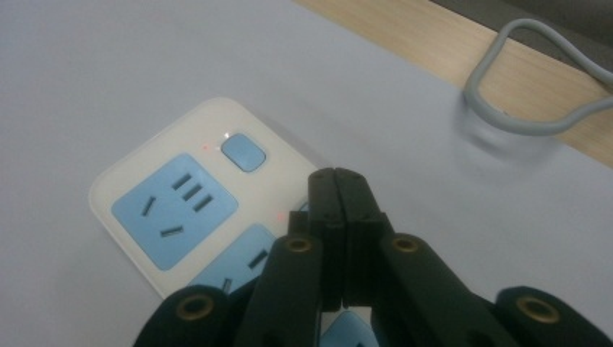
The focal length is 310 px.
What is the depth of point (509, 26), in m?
0.243
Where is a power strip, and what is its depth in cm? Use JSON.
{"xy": [193, 201], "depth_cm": 11.5}
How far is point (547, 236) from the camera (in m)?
0.148
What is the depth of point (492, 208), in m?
0.152
